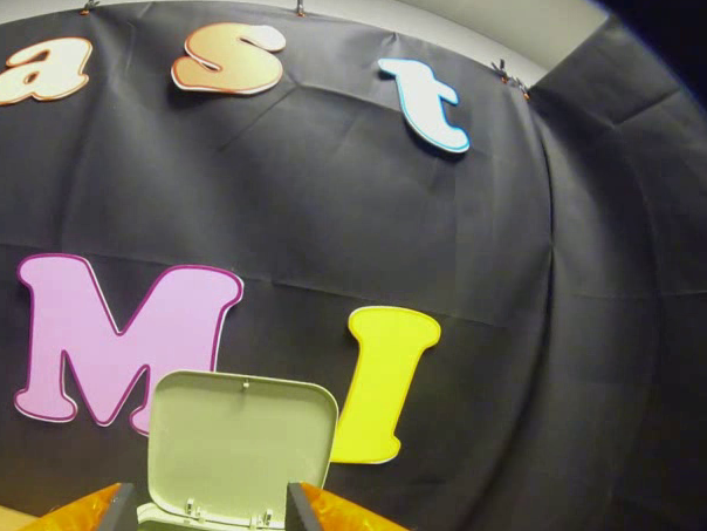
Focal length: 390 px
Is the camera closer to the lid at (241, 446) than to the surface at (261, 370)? yep
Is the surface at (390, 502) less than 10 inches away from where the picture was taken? nope
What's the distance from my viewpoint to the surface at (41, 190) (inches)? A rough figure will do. About 17 inches.
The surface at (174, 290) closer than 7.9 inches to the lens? nope
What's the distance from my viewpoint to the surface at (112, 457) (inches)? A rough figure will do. 17 inches, roughly.
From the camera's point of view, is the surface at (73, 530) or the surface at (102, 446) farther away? It would be the surface at (102, 446).
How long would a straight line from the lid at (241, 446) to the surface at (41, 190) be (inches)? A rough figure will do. About 20 inches, straight-line.
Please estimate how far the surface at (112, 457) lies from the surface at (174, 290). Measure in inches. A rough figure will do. roughly 13 inches
